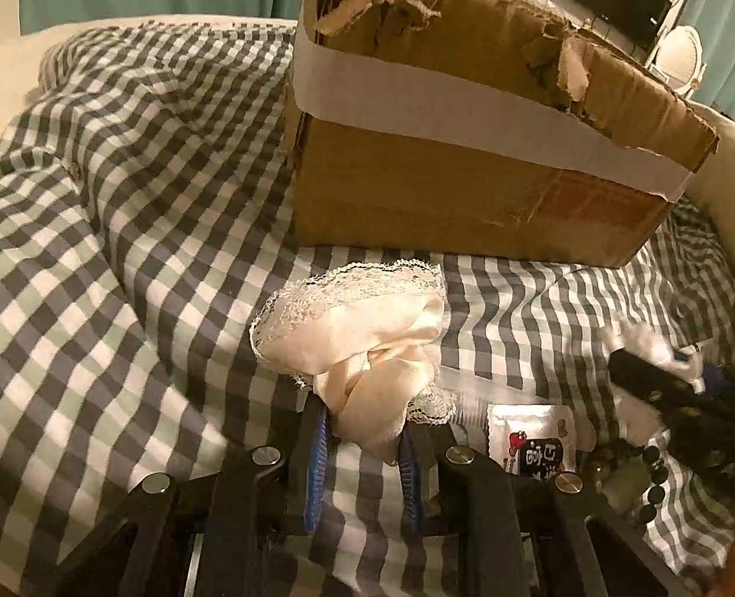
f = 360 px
Which is further off, the checked cloth at x=96, y=222 or the small snack packet at x=535, y=442?
small snack packet

depth of pixel x=91, y=438
Measure in millimeters. Just the number.
85

Where along the depth axis is the torn cardboard box at x=468, y=151, counting from the camera (millimeters)? Just the number.
140

